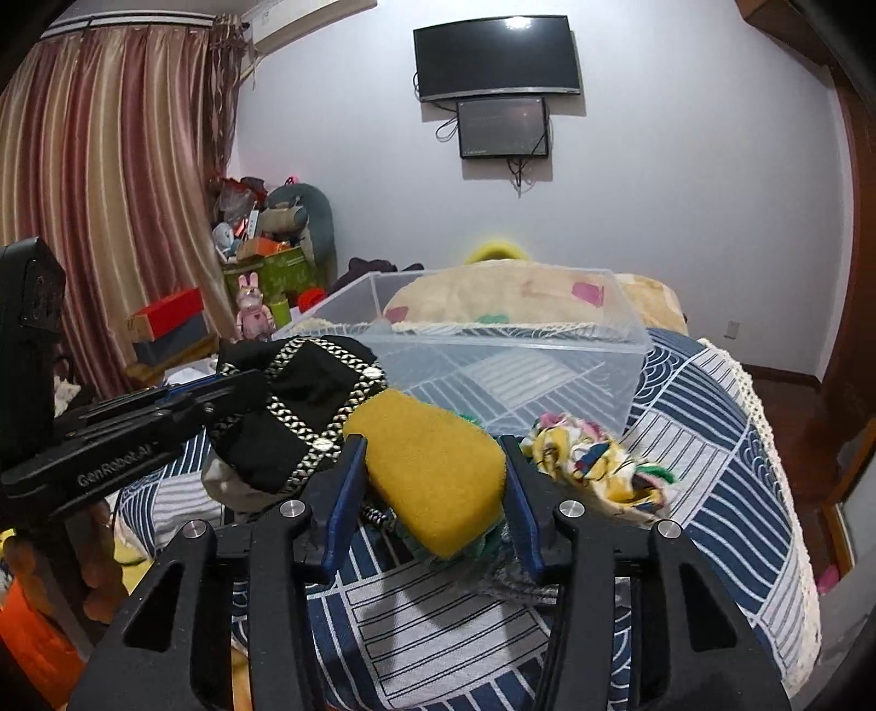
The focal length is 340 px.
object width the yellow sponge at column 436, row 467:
3.9 cm
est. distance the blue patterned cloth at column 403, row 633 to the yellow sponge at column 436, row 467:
8.6 cm
